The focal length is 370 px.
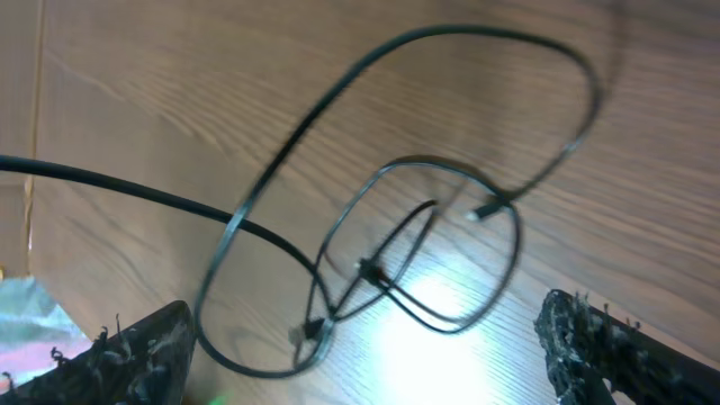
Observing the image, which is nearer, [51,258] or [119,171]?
[119,171]

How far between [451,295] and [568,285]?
0.288 feet

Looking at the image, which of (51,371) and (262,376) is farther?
(262,376)

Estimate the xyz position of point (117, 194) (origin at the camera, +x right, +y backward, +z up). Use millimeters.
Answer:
(-372, -564, 11)

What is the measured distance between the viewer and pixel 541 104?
0.26 m

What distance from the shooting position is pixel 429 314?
319mm

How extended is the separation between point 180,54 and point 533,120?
0.42 m

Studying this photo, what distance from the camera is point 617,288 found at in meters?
0.25

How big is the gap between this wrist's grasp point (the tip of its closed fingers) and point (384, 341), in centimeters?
26.9

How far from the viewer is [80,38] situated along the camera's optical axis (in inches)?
22.68

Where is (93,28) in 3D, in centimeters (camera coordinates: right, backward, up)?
(-40.3, -55.4, 26.4)

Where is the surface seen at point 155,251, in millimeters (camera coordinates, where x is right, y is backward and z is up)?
(-290, -524, -73)

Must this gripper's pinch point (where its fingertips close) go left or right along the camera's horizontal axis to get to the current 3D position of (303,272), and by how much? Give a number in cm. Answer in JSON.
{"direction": "left", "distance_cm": 5.6}

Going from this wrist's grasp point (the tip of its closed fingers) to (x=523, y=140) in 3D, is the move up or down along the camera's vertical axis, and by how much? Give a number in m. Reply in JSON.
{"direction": "up", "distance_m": 0.080}

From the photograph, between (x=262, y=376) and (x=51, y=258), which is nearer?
(x=262, y=376)

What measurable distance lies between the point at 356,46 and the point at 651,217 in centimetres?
26.2

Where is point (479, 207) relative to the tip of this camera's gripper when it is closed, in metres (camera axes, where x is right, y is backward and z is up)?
(0.097, -0.193, 0.030)

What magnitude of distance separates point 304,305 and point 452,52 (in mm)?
284

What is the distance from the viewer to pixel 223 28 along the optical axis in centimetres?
41.3

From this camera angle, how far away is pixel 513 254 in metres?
0.28

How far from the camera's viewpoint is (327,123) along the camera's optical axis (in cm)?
35.3

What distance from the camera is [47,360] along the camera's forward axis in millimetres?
917

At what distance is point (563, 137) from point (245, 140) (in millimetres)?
312

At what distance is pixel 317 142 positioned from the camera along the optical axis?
361 millimetres

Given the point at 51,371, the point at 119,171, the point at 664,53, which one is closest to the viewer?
the point at 51,371

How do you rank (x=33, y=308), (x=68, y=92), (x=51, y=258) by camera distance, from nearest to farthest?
(x=68, y=92), (x=51, y=258), (x=33, y=308)

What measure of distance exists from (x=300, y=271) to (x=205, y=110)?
22.9cm
